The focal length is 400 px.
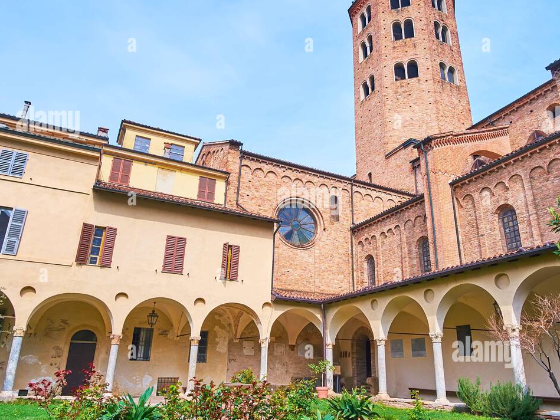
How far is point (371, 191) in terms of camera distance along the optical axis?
84.9 ft

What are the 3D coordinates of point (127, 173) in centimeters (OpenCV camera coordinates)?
(-683, -160, 1866)

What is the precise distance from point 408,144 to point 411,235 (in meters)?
8.53

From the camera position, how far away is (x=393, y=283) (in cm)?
1482

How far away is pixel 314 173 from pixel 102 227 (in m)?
12.7

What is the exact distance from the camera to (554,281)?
12.2 metres

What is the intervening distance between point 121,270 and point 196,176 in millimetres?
6244

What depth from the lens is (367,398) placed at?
29.7 ft

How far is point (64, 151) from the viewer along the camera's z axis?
1602cm

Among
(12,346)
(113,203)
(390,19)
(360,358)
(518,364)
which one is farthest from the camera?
(390,19)

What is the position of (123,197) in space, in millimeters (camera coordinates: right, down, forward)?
(-6171, -453, 16377)

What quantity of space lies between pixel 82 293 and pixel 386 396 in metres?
11.9

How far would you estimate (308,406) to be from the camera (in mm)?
9401

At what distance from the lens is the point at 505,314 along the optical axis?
36.8 feet

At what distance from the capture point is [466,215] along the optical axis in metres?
17.9

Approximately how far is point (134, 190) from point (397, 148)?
18198 mm

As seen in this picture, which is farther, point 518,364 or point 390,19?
point 390,19

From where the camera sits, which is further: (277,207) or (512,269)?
(277,207)

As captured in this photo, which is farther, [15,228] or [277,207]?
[277,207]

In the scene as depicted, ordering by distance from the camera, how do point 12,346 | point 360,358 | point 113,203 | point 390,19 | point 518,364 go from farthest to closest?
point 390,19, point 360,358, point 113,203, point 12,346, point 518,364

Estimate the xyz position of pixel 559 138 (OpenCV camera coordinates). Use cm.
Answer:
(1045, -266, 1435)

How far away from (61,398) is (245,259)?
8.04m

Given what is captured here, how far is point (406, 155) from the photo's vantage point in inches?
1060
